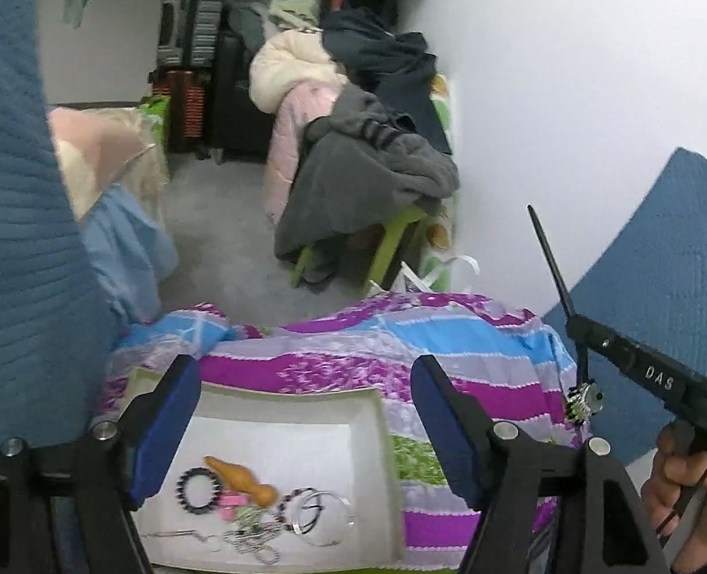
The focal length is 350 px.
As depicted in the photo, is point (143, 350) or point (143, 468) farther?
point (143, 350)

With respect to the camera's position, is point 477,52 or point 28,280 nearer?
point 28,280

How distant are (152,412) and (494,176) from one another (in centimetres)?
95.5

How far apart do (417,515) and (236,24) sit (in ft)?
5.292

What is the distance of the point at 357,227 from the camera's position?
83.6 cm

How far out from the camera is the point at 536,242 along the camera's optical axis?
0.745 meters

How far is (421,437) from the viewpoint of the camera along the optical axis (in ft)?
1.439

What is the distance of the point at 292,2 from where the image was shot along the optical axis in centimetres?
103.2

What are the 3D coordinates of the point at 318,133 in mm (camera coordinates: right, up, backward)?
(-85, 408, -875)

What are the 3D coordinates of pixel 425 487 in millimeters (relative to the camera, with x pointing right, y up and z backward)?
(96, -247, -383)

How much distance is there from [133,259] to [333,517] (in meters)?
0.461

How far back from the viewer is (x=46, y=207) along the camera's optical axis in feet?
0.648

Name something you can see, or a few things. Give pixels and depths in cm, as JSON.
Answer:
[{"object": "shallow white tray", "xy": [373, 445], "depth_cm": 33.9}]

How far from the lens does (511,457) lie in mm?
72

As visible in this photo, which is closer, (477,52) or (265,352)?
(265,352)

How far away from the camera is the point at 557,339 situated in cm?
57.2

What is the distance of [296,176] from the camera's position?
968mm

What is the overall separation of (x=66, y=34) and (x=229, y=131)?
1343mm
